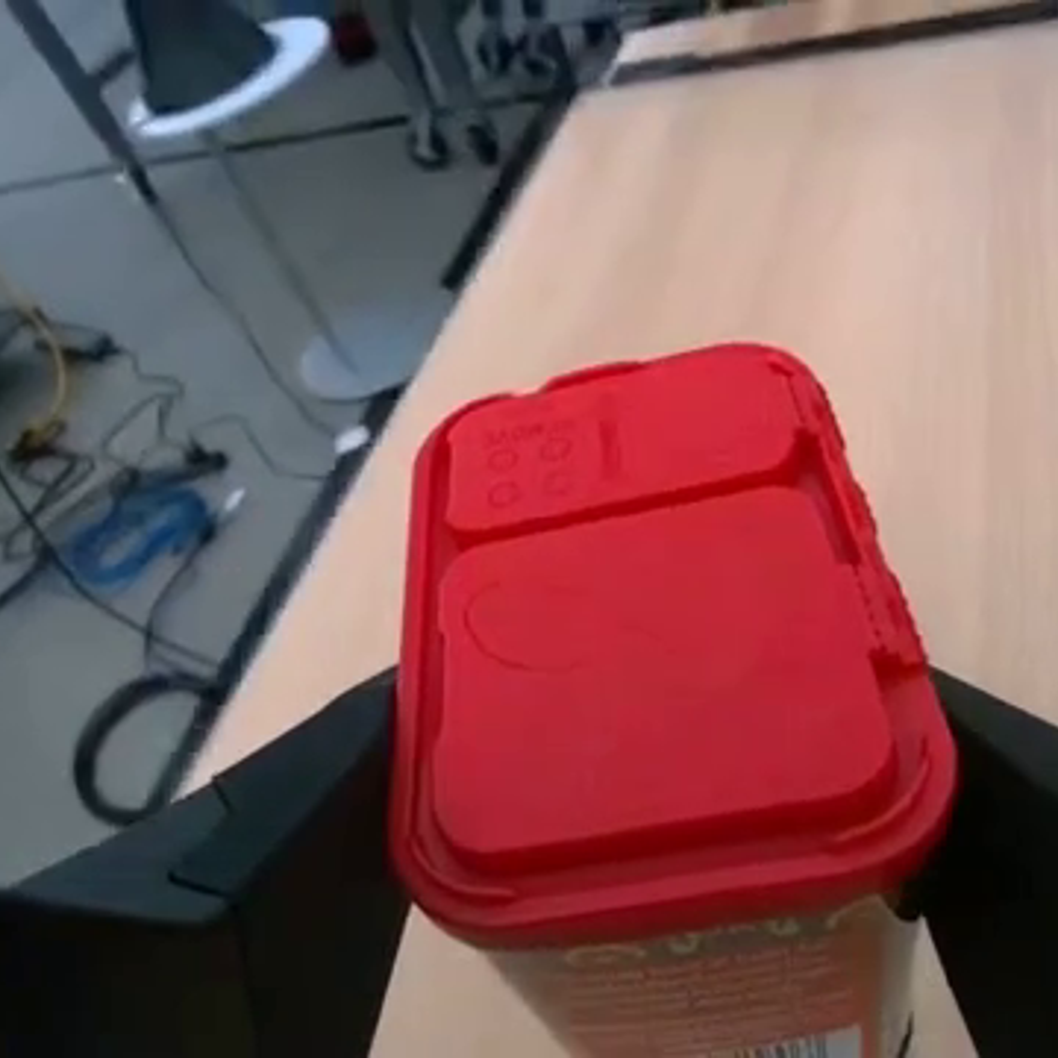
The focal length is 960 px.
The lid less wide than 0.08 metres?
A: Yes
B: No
A
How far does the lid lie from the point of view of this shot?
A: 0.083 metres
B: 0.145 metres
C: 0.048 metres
A
